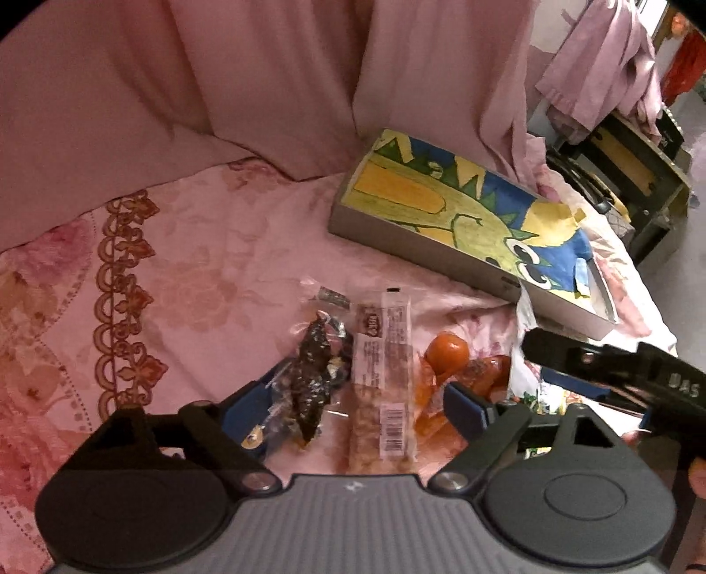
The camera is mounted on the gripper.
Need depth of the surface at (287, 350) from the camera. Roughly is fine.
216 mm.
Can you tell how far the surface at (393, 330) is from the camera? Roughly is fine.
214 mm.
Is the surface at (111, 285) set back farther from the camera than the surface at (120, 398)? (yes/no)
Yes.
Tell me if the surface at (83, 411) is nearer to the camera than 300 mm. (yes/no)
Yes.
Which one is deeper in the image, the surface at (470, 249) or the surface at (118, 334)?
The surface at (470, 249).
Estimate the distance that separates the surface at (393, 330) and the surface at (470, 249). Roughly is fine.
190 mm.
